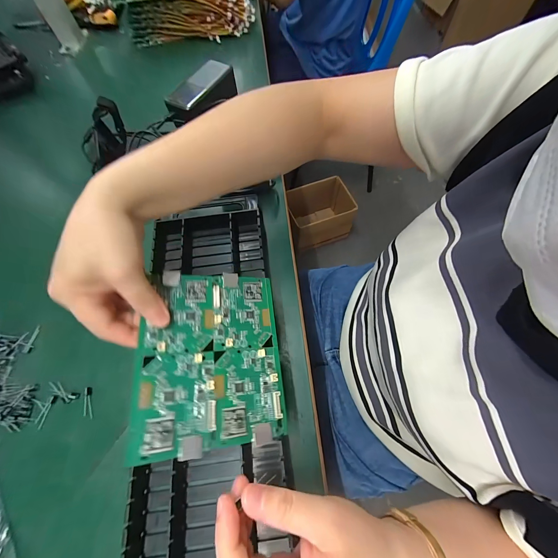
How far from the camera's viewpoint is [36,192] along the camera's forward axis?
0.712m

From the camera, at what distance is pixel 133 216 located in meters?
0.203

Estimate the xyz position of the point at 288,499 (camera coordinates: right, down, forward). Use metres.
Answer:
(0.006, 0.131, 0.156)

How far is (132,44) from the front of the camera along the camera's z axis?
0.576 meters

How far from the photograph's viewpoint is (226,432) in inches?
7.99

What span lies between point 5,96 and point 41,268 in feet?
1.559

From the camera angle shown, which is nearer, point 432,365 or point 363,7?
point 432,365

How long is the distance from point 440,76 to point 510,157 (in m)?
0.081

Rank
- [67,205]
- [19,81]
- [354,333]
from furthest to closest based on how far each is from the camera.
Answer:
[67,205]
[19,81]
[354,333]

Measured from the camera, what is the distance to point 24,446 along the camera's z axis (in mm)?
273

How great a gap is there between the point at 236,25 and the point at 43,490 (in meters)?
0.834

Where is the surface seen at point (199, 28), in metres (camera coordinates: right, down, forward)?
(-0.169, -0.533, 0.558)

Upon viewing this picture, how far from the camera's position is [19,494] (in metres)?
0.259

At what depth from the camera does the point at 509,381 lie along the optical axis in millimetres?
189

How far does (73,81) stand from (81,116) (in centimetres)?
6.7

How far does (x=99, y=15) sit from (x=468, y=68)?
0.790 meters

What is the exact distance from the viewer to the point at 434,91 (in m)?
0.198

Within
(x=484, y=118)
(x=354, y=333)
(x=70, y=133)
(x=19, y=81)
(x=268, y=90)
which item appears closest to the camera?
(x=484, y=118)

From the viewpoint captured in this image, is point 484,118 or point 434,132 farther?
point 434,132

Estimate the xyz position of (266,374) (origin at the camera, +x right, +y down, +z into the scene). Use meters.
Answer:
(-0.011, 0.085, 0.232)

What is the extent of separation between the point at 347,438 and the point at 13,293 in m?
1.008

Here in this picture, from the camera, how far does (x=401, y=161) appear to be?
26.0 cm

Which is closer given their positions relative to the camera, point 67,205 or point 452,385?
point 452,385
